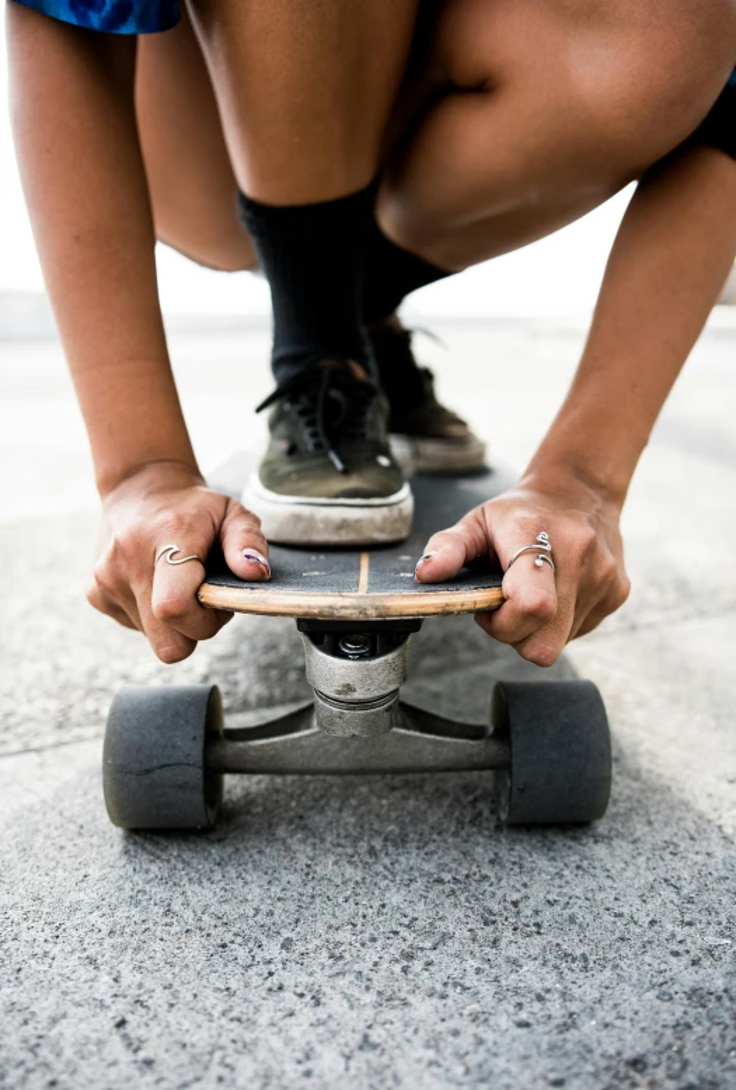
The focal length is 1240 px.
From where this photo was taken, how far away is the skateboard at (359, 690)? No need to be exact.
0.63 m.
In terms of distance to the camera, which is greater: the spot at pixel (585, 556) or the black sock at (313, 276)?
The black sock at (313, 276).
What's the distance between the sneaker at (330, 463) and the black sock at (313, 276)? No need to be exact.
0.14 m.
What distance is the skateboard deck at (366, 566) from the camera at? No need to be exact.
0.69 m.
Let me know the depth of the sneaker at (330, 463). No need to be exact.
0.76 m.
